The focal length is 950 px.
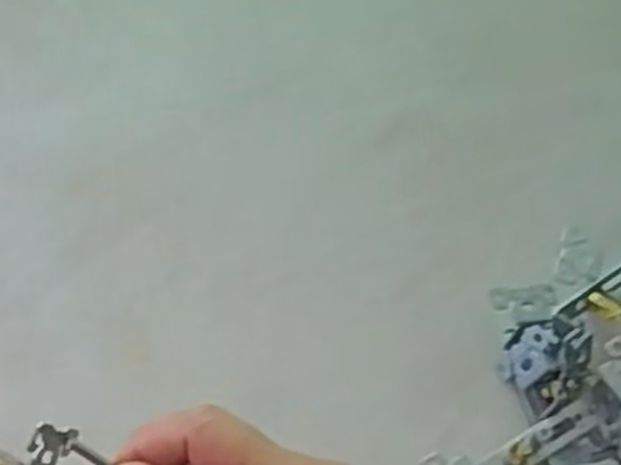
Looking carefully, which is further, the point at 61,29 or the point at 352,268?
the point at 61,29

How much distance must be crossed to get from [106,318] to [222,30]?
7.89 inches

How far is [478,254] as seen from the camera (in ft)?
1.557

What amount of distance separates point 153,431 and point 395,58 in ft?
0.971

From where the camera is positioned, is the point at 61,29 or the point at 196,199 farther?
the point at 61,29

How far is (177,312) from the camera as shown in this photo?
451 mm

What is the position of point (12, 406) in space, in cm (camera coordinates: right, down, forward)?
(-13.4, 7.8, 41.6)

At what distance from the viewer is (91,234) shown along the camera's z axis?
0.465m

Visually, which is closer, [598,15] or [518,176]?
[518,176]

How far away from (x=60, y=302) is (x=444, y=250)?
19.0cm

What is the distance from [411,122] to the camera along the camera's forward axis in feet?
1.741

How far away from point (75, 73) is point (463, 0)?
236mm

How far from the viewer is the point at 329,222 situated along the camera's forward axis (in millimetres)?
487

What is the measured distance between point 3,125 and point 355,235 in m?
0.197

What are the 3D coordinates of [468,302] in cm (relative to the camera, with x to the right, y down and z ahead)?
(7.4, 3.3, 45.8)

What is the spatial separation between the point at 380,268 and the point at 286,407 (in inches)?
3.45

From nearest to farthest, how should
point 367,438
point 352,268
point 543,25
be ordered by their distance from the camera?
point 367,438
point 352,268
point 543,25

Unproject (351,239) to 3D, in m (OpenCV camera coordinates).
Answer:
(0.020, 0.004, 0.481)

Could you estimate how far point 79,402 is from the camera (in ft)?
1.383

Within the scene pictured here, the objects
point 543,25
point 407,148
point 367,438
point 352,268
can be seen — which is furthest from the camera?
point 543,25

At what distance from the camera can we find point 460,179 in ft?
1.668

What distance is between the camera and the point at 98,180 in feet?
1.576

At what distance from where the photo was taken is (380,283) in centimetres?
46.7
